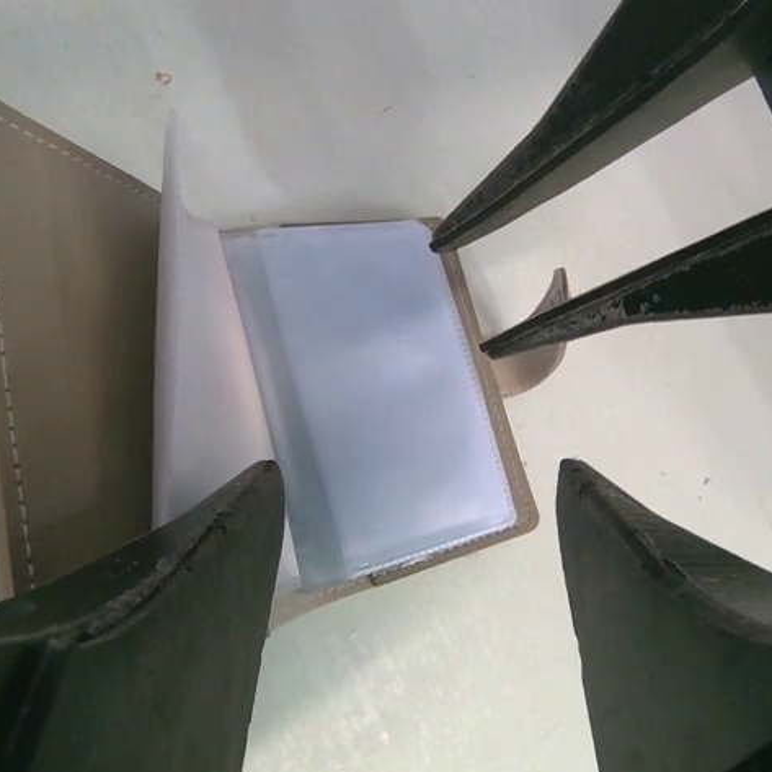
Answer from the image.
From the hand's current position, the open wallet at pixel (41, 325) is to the left.
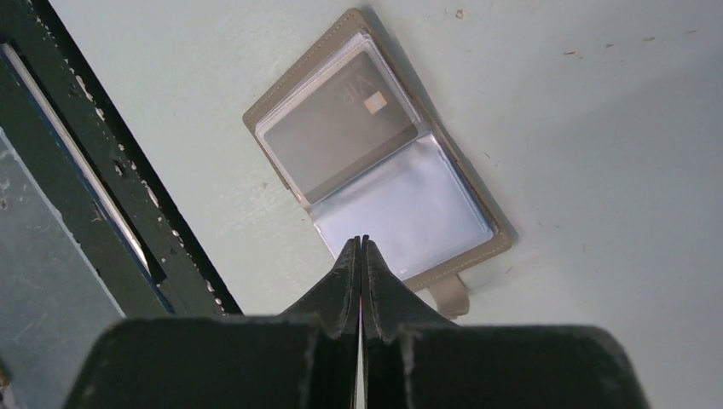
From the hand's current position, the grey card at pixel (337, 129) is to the left.
